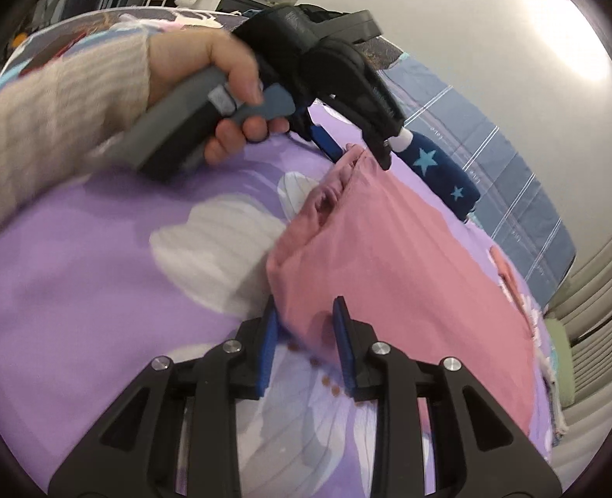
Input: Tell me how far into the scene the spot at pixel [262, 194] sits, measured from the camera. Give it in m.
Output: About 0.159 metres.
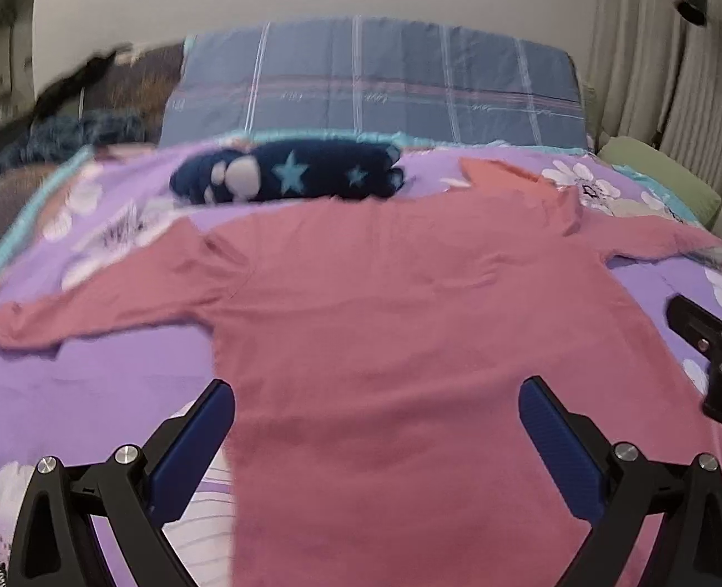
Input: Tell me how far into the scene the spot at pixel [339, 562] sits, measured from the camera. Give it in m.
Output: About 0.134 metres.
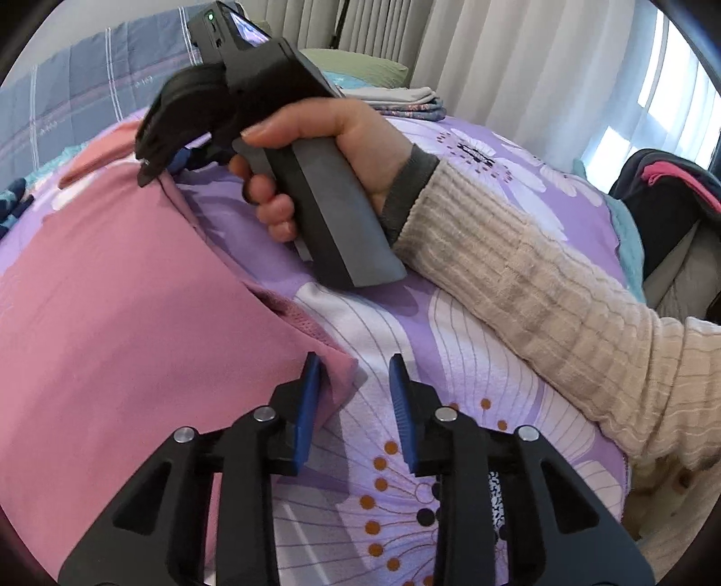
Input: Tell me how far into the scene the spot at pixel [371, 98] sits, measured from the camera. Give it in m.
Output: About 0.307 metres.
